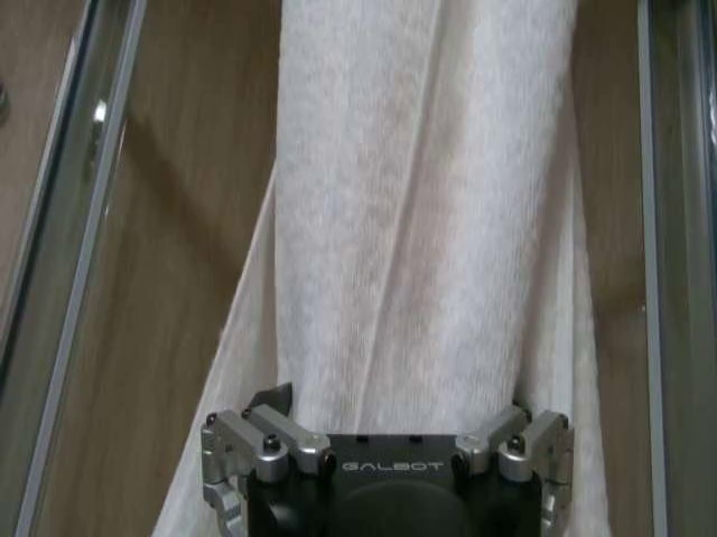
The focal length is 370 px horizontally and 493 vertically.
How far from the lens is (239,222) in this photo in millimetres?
901

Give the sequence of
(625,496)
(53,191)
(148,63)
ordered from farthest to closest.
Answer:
(148,63), (625,496), (53,191)

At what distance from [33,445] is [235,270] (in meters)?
0.598

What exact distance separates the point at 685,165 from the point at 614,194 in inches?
20.25

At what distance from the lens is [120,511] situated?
27.71 inches

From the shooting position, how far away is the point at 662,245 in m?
0.347

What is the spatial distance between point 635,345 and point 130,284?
102.3 centimetres

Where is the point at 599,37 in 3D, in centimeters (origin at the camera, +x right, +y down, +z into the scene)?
(59.8, -44.5, 90.7)

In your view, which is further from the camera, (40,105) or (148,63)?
(148,63)

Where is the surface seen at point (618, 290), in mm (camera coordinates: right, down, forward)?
(549, 28, 771)

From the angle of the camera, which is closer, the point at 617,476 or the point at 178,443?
the point at 617,476

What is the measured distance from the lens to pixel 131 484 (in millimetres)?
722

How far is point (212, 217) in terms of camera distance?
0.856 metres

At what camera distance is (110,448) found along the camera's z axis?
2.295 feet

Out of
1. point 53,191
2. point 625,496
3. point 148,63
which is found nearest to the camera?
point 53,191

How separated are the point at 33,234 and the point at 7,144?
1.432 ft

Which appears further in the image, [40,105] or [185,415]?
[185,415]

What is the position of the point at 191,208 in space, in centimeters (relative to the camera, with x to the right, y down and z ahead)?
(-39.0, -11.0, 82.4)

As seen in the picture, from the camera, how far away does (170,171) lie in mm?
796

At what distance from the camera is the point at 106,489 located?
69.2 cm

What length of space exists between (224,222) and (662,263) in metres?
0.822

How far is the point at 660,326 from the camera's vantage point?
329mm

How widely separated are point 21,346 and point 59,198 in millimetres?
107
